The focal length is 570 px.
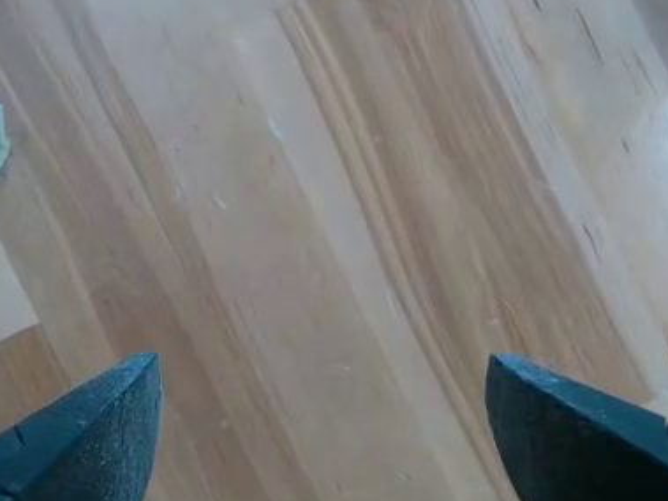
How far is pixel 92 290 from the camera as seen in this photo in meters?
0.162

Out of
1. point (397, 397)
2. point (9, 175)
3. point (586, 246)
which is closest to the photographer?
point (9, 175)

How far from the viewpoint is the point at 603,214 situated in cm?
20.3

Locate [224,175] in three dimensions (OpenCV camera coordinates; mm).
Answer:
(-34, -23, 174)

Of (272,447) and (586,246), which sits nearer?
(272,447)

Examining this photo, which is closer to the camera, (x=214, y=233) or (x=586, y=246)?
(x=214, y=233)

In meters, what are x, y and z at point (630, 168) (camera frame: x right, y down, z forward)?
(0.100, -0.028, 0.207)

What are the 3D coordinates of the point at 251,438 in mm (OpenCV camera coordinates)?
(-25, 57, 169)

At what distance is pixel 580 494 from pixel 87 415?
0.069m

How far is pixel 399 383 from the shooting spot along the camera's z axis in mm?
181

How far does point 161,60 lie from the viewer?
0.173 meters

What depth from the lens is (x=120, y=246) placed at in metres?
0.165

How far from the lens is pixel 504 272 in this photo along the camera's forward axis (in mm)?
193

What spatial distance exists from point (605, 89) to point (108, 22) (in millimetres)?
165

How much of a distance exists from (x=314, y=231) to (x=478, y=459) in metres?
0.089

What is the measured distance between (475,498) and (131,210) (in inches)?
5.51

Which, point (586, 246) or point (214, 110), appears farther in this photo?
point (586, 246)

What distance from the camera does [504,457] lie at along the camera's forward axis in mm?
101

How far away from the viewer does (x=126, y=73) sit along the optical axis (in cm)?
17.0

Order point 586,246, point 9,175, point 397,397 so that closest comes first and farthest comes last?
point 9,175 → point 397,397 → point 586,246

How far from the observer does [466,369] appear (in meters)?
0.187

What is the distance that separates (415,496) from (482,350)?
51 millimetres

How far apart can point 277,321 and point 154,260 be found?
1.64 inches
